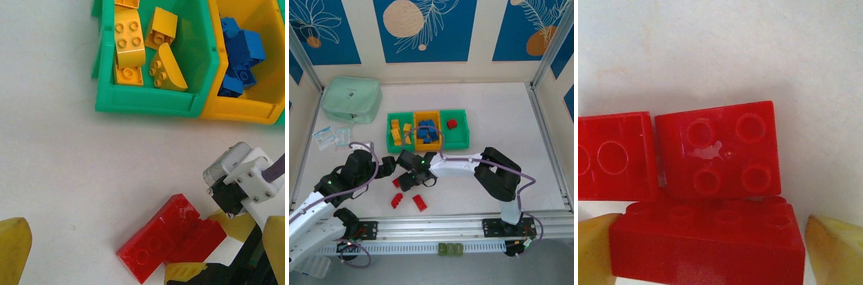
In this image, the depth of the table located at (702, 47) is roughly 9.2 centimeters.
The camera depth at the red brick located at (702, 234) is 7.2 centimeters.
The camera is separated from the bricks located at (714, 157) by 7.8 centimeters.
The image puts the spot at (580, 135) at a depth of 8.4 centimeters.
The segment joining the red brick located at (702, 234) and the bricks located at (714, 157) has a length of 2.5 centimeters.
In camera coordinates, the spot at (765, 151) has a depth of 7.5 centimeters.
The distance of the spot at (801, 194) from the spot at (753, 27) is about 6.8 centimeters.
